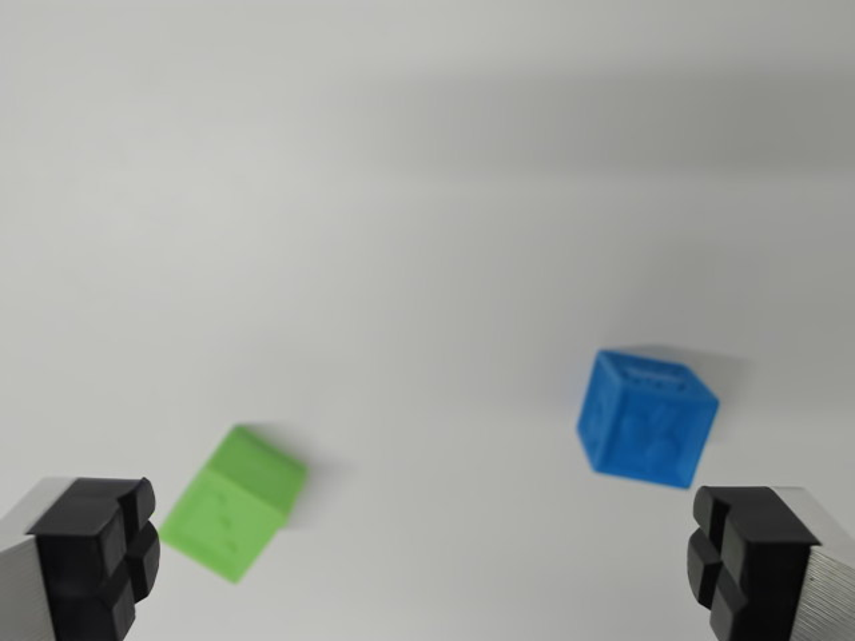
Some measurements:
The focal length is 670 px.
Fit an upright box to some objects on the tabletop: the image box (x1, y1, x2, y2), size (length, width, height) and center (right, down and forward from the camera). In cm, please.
1. blue cube: [578, 351, 719, 487], [5.7, 5.6, 5.3], [12.0, 5.2, 38.4] cm
2. green cube: [160, 426, 306, 582], [6.2, 5.5, 5.2], [-11.5, 10.8, 40.8] cm

